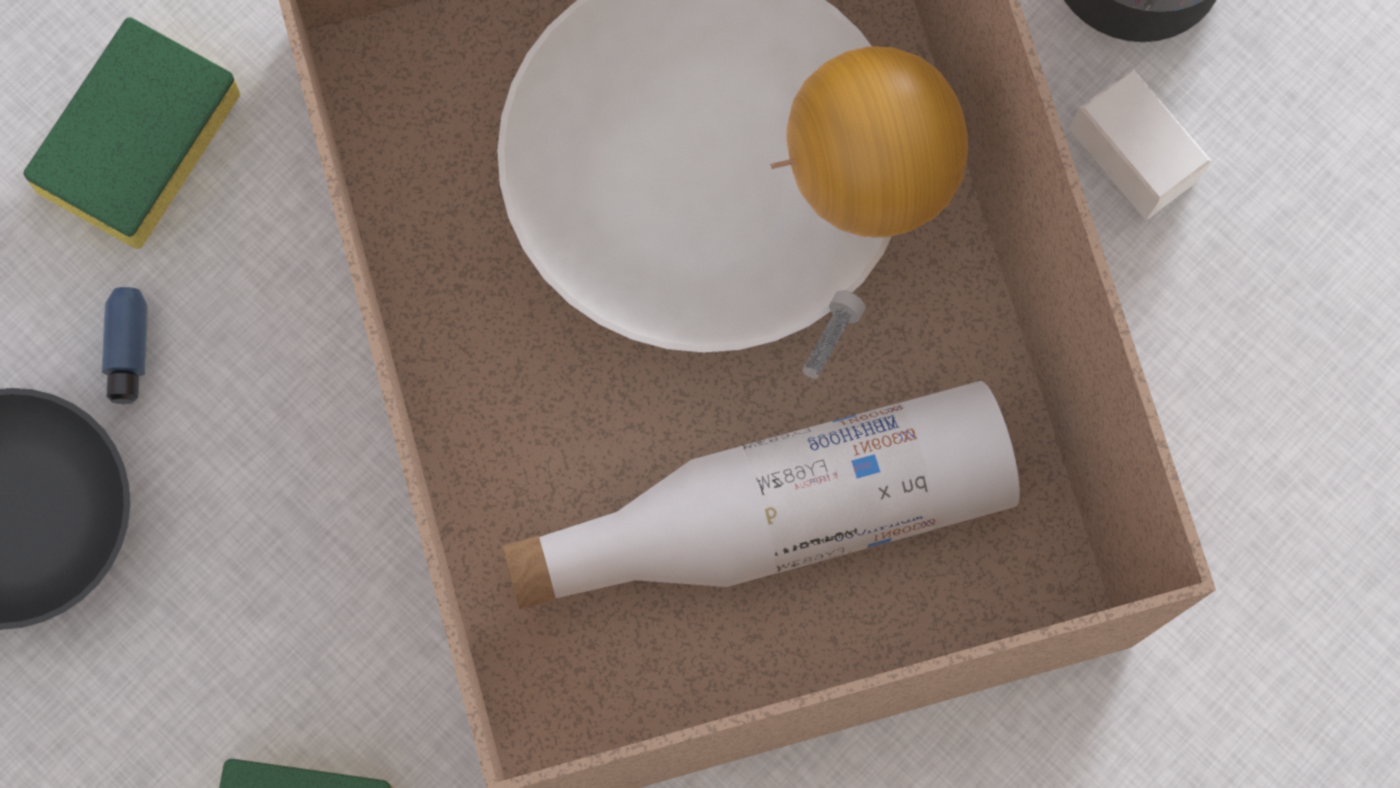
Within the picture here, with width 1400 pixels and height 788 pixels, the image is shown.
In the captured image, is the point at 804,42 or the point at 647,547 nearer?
the point at 647,547

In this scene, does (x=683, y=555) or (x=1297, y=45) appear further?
(x=1297, y=45)

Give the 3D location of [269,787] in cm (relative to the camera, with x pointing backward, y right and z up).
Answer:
(-111.1, -19.0, -17.3)

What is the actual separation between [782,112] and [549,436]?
19.3 centimetres

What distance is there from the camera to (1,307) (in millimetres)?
1194

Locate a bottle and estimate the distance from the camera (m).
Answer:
(789,501), 1.120 m

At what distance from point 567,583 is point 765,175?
0.227m

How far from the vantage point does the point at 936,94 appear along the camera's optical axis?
1092mm

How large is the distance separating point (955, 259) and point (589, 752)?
0.293 metres

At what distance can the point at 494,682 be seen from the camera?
45.55 inches

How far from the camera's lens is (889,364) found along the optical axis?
1198mm

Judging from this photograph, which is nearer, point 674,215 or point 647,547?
point 647,547

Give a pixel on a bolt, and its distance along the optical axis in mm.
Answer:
(842, 314), 1131 mm

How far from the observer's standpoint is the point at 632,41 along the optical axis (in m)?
1.204

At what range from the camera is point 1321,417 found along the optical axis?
1202mm

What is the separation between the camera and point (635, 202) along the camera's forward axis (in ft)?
3.965

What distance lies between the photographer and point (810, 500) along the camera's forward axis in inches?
44.14

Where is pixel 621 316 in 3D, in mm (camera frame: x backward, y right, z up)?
(-1163, -36, 36)

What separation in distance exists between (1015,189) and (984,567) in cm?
17.7
